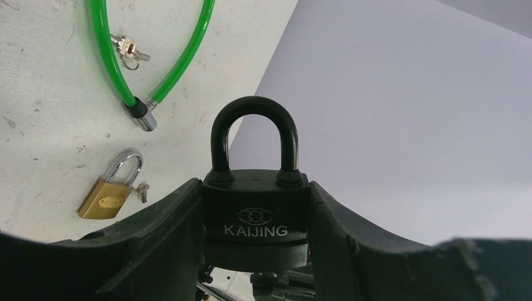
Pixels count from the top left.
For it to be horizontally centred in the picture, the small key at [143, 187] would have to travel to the right.
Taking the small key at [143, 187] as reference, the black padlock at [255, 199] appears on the right side in the photo.
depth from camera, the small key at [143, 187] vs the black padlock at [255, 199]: farther
